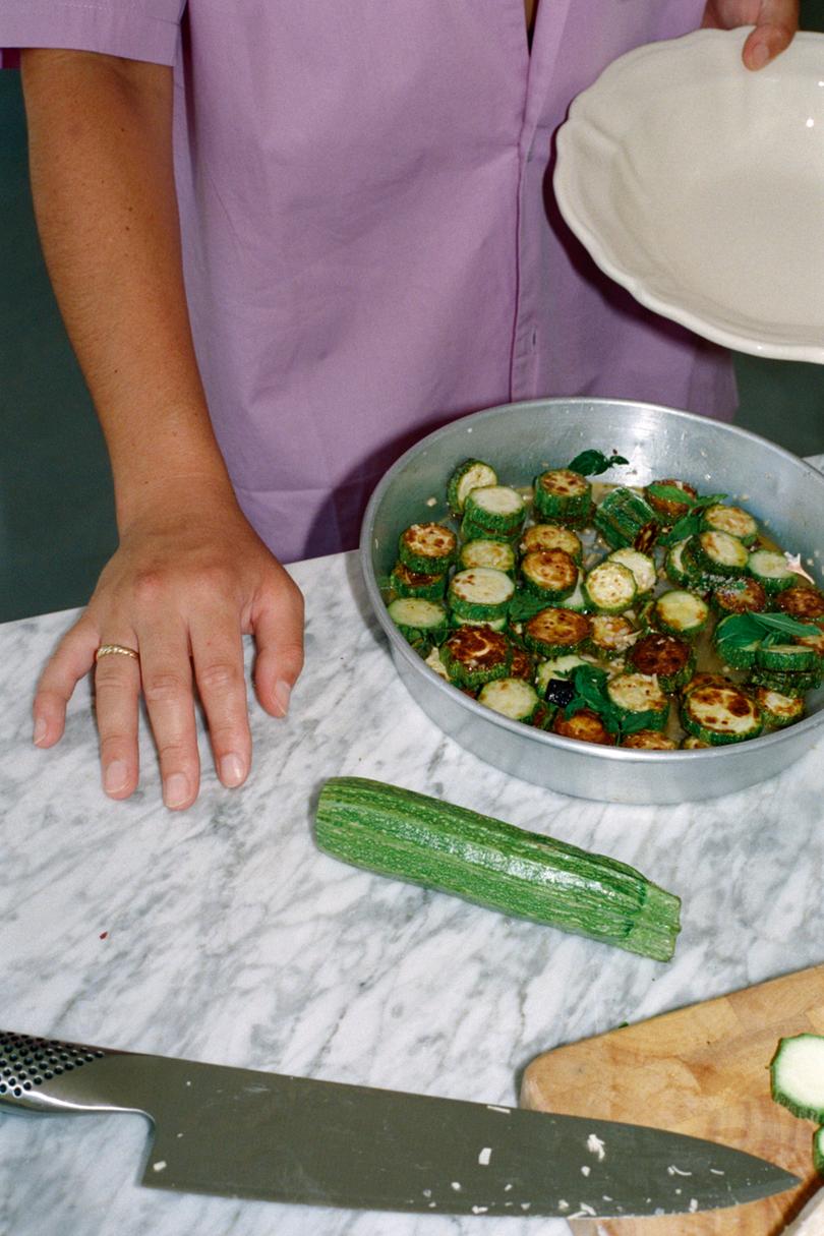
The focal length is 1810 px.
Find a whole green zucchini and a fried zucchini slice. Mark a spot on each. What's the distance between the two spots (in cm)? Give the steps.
Whole green zucchini: at (495, 866), depth ≈ 74.0 cm
Fried zucchini slice: at (720, 714), depth ≈ 78.0 cm
Offset across the image ≈ 11.5 cm
Depth offset = 78.0 - 74.0 = 4.0 cm
Total distance = √(offset across the image² + depth offset²) = √(11.5² + 4.0²) = 12.2 cm
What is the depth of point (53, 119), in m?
0.872
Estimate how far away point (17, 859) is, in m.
0.763
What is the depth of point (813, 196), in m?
0.958
